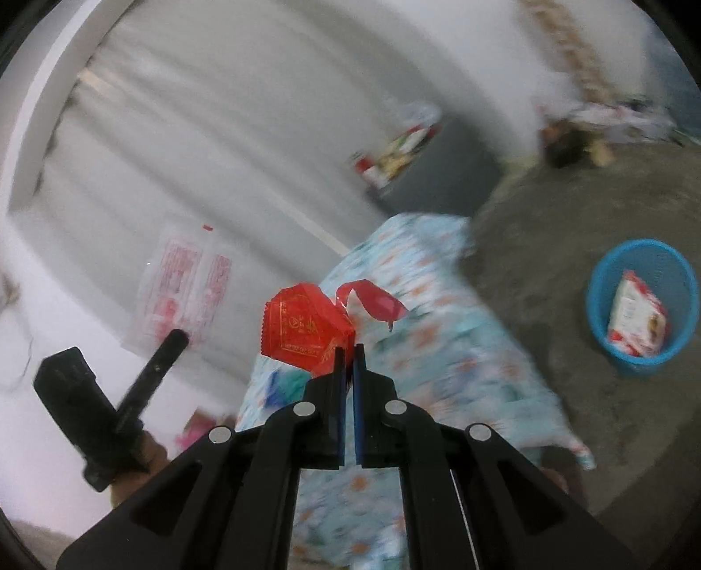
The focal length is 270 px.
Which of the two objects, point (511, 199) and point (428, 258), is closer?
point (428, 258)

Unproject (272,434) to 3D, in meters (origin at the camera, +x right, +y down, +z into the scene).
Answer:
(-0.021, 0.041, 0.065)

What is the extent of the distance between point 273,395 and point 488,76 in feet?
4.520

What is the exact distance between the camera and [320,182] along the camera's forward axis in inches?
48.49

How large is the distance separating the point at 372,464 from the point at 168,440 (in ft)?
6.584

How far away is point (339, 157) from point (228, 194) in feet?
1.854

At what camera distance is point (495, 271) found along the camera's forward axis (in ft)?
2.947

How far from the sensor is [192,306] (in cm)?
19.4

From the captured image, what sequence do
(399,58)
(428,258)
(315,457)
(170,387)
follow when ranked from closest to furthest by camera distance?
(315,457), (428,258), (399,58), (170,387)

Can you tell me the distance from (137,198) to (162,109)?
492 mm

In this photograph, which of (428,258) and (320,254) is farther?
(320,254)

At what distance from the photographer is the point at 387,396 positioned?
0.282 ft

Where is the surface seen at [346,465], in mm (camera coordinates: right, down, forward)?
(-3, 209, 266)

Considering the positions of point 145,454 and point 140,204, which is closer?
point 145,454

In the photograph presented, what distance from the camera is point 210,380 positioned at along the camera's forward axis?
4.601 feet

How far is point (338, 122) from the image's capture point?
1.186m

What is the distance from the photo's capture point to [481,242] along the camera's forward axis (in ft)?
3.425

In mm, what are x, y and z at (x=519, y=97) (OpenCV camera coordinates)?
(789, -876, 854)

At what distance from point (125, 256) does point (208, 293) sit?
151.7cm

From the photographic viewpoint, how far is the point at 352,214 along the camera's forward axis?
1.312 metres

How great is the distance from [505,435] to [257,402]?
559 mm

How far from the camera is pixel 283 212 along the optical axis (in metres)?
1.250

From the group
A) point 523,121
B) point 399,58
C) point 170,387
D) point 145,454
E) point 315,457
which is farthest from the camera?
point 170,387
